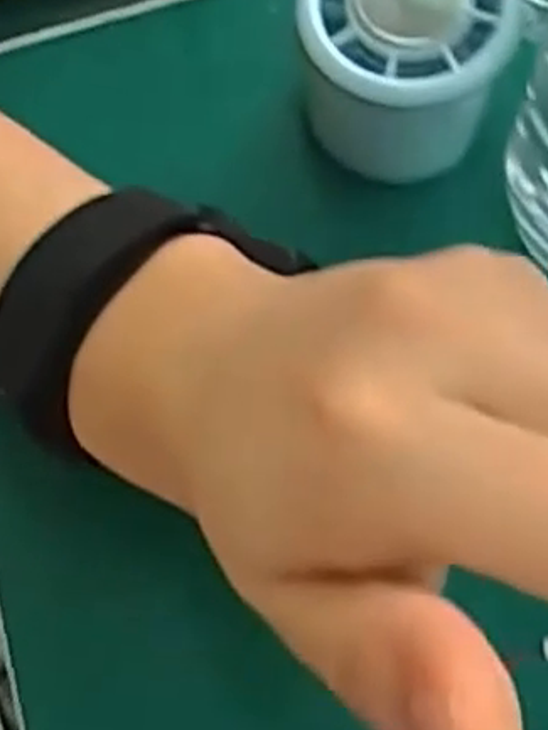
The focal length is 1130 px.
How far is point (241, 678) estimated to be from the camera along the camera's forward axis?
31.5 cm

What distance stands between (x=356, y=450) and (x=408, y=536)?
0.014m

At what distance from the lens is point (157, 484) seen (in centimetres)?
23.2

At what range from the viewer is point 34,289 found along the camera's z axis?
24.0cm

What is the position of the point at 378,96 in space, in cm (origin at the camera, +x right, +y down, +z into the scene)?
(2.6, -6.8, 28.1)

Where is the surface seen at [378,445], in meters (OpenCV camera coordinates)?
(0.015, 0.011, 0.161)

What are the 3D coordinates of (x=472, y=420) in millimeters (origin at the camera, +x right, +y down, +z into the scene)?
(28, 8, 162)

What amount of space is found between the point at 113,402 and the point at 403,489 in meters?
0.087

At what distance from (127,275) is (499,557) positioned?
109 millimetres

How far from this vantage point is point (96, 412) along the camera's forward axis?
23.8 cm

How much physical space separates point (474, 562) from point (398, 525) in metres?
0.011

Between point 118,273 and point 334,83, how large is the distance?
87 mm

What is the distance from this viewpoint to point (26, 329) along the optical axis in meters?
0.238

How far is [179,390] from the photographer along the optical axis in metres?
0.211

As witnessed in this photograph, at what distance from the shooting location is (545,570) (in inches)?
6.20

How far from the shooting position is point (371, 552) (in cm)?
16.4

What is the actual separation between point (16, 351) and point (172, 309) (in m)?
0.039

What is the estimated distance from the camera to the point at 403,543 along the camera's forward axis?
16.2 cm
